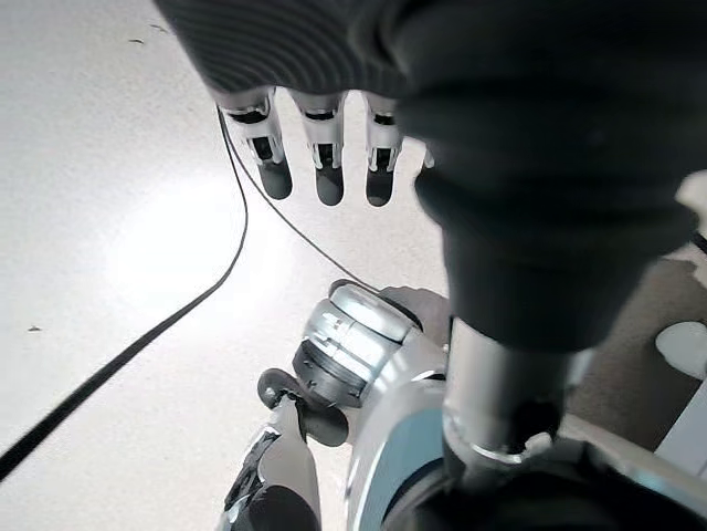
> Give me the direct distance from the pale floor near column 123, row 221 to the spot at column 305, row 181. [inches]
Best guess: 13.6in.
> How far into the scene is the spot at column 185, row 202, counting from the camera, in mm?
Its depth is about 638mm.
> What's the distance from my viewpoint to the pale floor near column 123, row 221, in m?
Maybe 0.639m.
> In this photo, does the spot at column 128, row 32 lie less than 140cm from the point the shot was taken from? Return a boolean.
true
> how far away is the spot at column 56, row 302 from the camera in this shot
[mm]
It's roughly 645mm from the lens.
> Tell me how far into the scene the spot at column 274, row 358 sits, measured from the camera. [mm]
Roughly 654mm.
